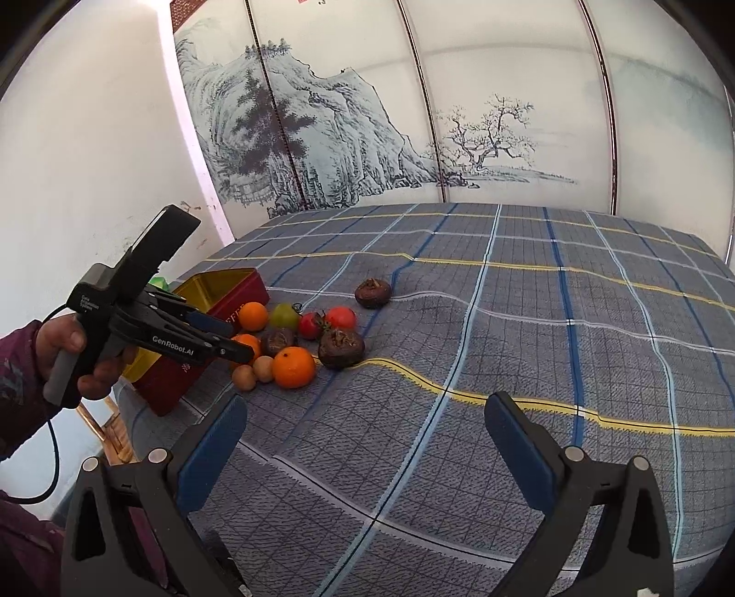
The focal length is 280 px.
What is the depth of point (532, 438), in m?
0.066
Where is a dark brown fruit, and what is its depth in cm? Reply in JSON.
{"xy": [340, 347], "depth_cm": 24.5}
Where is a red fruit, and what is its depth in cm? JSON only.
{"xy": [343, 318], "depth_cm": 27.9}
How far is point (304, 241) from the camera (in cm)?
59.2
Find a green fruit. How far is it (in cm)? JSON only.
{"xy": [284, 316], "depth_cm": 29.4}
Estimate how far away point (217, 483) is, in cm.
16.7
